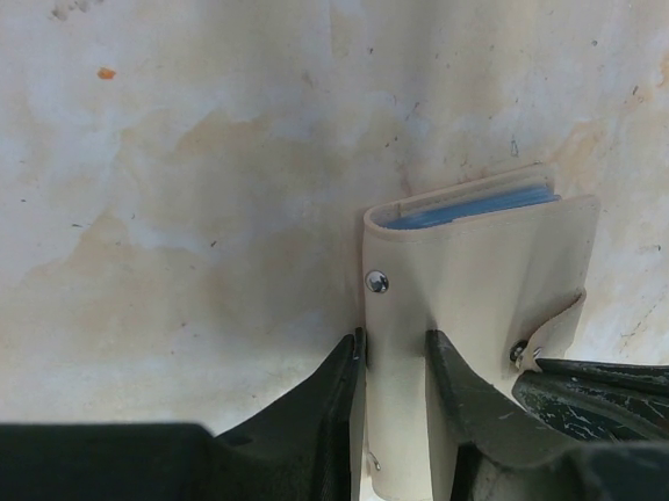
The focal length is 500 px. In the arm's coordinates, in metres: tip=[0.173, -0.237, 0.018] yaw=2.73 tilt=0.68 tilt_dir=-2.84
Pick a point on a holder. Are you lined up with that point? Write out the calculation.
Holder: at (473, 267)
Going straight down, the gripper lands at: (393, 343)
Offset right in the image ≈ 0.020 m
Offset up in the image ≈ 0.023 m
Image right, in the arm's axes = (cos(yaw), sin(yaw)) = (cos(2.73), sin(2.73)) = (-0.916, 0.400)
Image up, in the arm's axes = (-sin(yaw), cos(yaw)) = (-0.400, -0.916)
Move = offset right × image right + offset up × image up = 0.020 × (-0.916, 0.400) + 0.023 × (-0.400, -0.916) = (-0.028, -0.013) m
New position = tip + move = (0.173, -0.237) + (-0.028, -0.013) = (0.145, -0.250) m
Length of the move = √((-0.028)² + (-0.013)²) = 0.031 m
Lined up (within 0.02 m)? 0.031 ≥ 0.02, so no
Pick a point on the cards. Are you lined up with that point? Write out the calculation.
Cards: at (467, 207)
Going straight down, the gripper lands at: (393, 343)
Offset right in the image ≈ 0.027 m
Offset up in the image ≈ 0.037 m
Image right, in the arm's axes = (cos(yaw), sin(yaw)) = (cos(2.73), sin(2.73)) = (-0.916, 0.400)
Image up, in the arm's axes = (-sin(yaw), cos(yaw)) = (-0.400, -0.916)
Move = offset right × image right + offset up × image up = 0.027 × (-0.916, 0.400) + 0.037 × (-0.400, -0.916) = (-0.040, -0.023) m
New position = tip + move = (0.173, -0.237) + (-0.040, -0.023) = (0.133, -0.260) m
Length of the move = √((-0.040)² + (-0.023)²) = 0.046 m
Lined up (within 0.02 m)? 0.046 ≥ 0.02, so no
